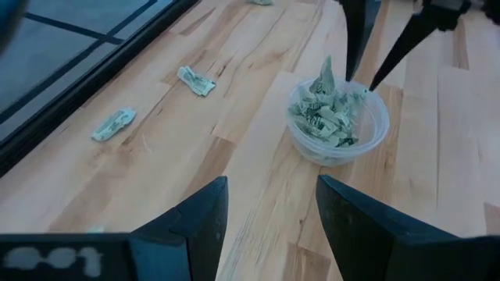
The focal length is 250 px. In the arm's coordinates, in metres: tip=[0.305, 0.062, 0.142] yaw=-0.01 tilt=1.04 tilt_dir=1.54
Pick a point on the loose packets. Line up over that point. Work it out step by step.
Loose packets: at (113, 123)
Where the gripper would land: (261, 270)
Error right in the image ≈ -0.179 m
Error up in the image ≈ 0.162 m
Image right, in the arm's axes = (cos(yaw), sin(yaw)) = (cos(-0.01), sin(-0.01)) = (1.000, -0.010)
Image up, in the arm's axes = (-sin(yaw), cos(yaw)) = (0.010, 1.000)
Move = error right × image right + error up × image up = -0.179 × (1.000, -0.010) + 0.162 × (0.010, 1.000) = (-0.177, 0.164) m
Goal = tip + move = (0.305, 0.062) + (-0.177, 0.164) = (0.128, 0.226) m
Length of the move = √((-0.177)² + 0.164²) = 0.241 m
Lined up before the move (within 0.02 m)? 0.241 ≥ 0.02, so no
